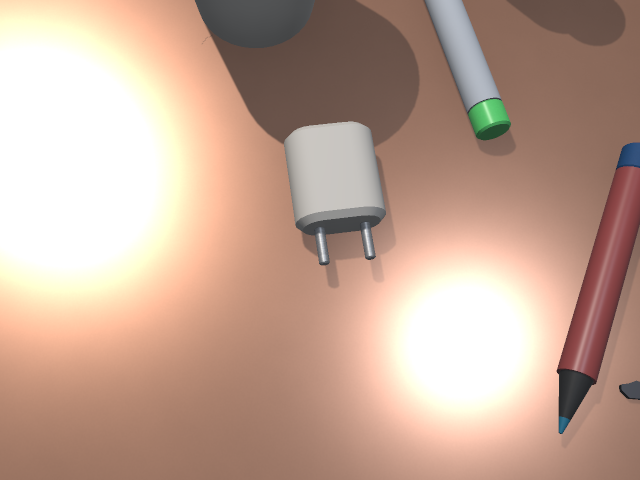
> Q: distance between the marker seen at (600,287) and the charger seen at (334,183)? No need to be exact. Answer in a sentence.
The charger seen at (334,183) lies at a distance from the marker seen at (600,287) of about 12 cm.
> Measure the surface at (577,372) to the surface at (406,466), straight line. No need to be exact. Answer in a sentence.
The 3D distance between the surface at (577,372) and the surface at (406,466) comes to 8 cm.
> Now find how far the surface at (399,244) is from the surface at (83,261). No need to be exact. Answer in a sentence.
The direct distance between the surface at (83,261) and the surface at (399,244) works out to 13 cm.
> Tell me the distance between the camera and the surface at (242,418). No need to be exact. Answer in a sentence.
Relative to the camera, the surface at (242,418) sits at a depth of 31 cm.
